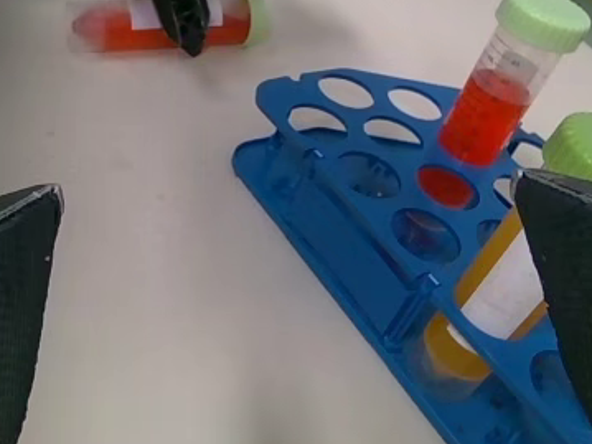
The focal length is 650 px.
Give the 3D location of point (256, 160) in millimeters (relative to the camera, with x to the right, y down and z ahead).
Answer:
(-19, -30, 314)

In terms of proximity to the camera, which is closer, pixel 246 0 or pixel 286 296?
pixel 286 296

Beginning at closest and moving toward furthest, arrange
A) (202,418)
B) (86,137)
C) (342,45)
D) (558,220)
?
(558,220)
(202,418)
(86,137)
(342,45)

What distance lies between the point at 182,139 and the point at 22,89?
8.2cm

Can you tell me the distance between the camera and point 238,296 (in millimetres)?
261

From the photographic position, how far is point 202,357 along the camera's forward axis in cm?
23.6

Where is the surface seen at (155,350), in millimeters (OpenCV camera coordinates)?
(-50, 45, 232)

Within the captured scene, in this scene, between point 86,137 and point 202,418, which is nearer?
point 202,418

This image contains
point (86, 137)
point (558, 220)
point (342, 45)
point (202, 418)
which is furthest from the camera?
point (342, 45)

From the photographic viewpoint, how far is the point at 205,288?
258 millimetres

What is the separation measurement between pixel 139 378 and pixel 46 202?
144 millimetres

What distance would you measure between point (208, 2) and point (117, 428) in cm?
23.3

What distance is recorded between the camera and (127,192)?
0.280m

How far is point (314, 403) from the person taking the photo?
0.781ft

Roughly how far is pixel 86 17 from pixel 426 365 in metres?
0.239

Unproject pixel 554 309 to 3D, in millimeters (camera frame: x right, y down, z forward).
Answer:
(35, 12, 95)

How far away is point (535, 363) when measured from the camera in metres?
0.224

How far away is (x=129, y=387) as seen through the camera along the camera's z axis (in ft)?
0.718

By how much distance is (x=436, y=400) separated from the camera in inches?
9.80

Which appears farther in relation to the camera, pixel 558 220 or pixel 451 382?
pixel 451 382

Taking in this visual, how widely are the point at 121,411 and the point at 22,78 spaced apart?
18.1 centimetres

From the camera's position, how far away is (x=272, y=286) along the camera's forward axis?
0.888 ft

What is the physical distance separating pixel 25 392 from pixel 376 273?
182mm
